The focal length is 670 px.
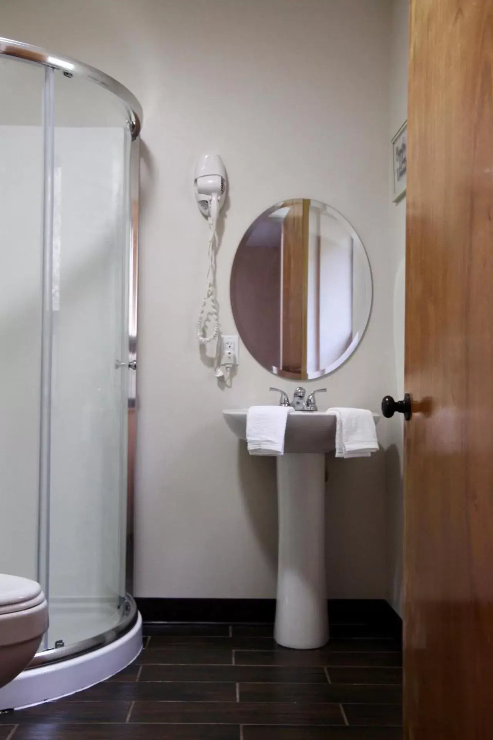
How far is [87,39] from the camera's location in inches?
109

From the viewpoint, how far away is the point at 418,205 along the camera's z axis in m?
1.28

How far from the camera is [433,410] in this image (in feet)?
3.77

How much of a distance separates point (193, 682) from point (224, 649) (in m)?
0.33

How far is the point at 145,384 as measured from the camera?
274 cm

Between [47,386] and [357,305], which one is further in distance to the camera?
[357,305]

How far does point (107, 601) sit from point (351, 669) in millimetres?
865

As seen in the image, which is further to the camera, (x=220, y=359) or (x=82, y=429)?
(x=220, y=359)

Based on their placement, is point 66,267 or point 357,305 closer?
point 66,267

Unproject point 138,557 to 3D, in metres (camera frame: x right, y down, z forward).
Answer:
(-0.44, 0.76, 2.70)

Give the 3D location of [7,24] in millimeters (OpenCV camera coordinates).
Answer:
(-992, -1433, 2760)

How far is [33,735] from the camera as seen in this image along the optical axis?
1.73m

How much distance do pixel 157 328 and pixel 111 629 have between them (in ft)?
3.83

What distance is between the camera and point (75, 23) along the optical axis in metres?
2.76

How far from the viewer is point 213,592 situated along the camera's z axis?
2.70 meters

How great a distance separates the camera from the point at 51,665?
1.97m

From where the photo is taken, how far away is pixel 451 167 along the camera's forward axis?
106cm

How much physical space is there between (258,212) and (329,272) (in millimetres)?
386

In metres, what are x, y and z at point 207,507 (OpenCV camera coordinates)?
(-0.16, 0.56, 2.72)

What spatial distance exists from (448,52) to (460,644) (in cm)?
93

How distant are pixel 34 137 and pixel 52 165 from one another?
10cm
